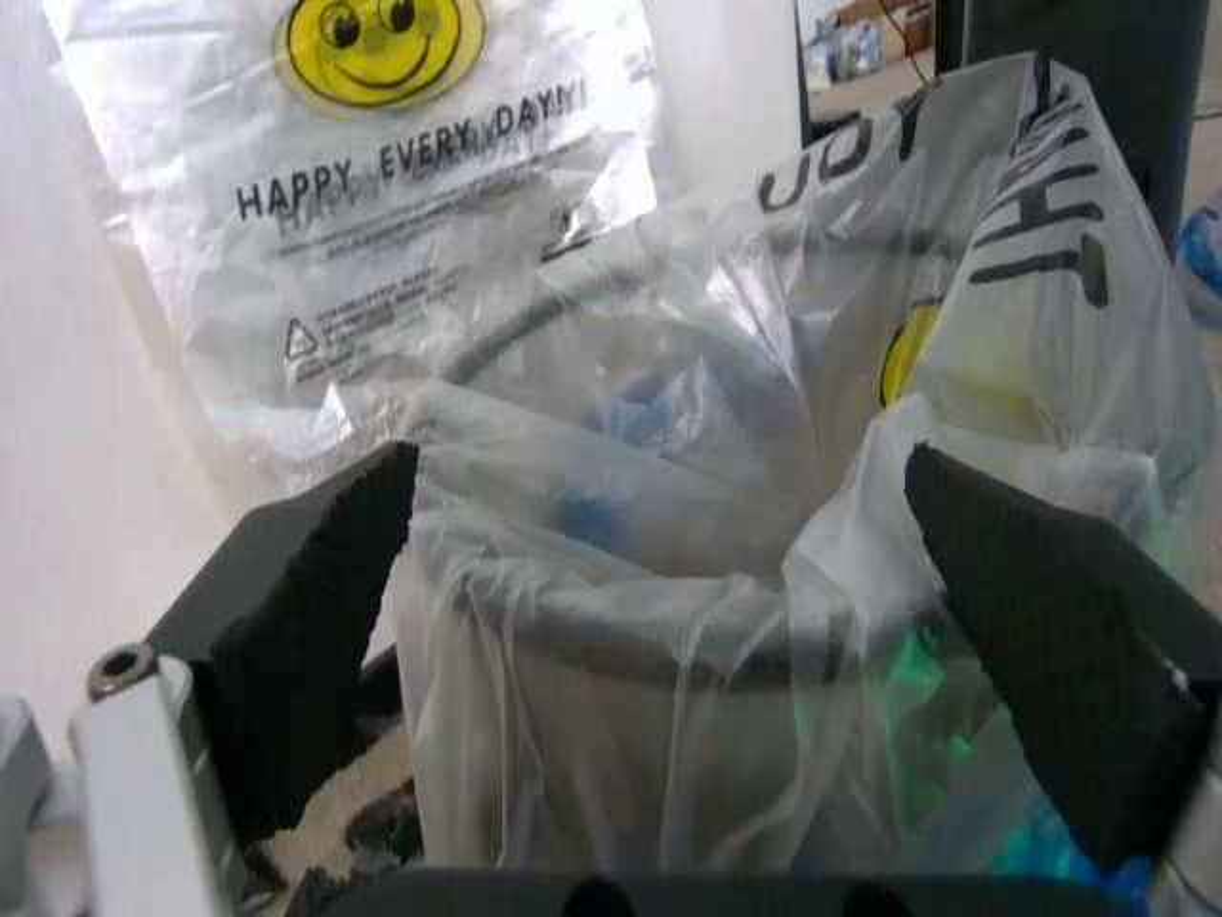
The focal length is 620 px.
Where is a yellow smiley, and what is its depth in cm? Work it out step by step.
Position in the image: (346, 52)
Edges: (277, 54), (478, 54)
Size in pixels = 478 - 277 = 201 px
True size ≈ 12.1 cm
Depth = focal length · true size / size in pixels = 620 · 12.1 / 201 = 37.3 cm
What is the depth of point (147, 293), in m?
0.335
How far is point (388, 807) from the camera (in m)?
0.461
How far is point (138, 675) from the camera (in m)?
0.070
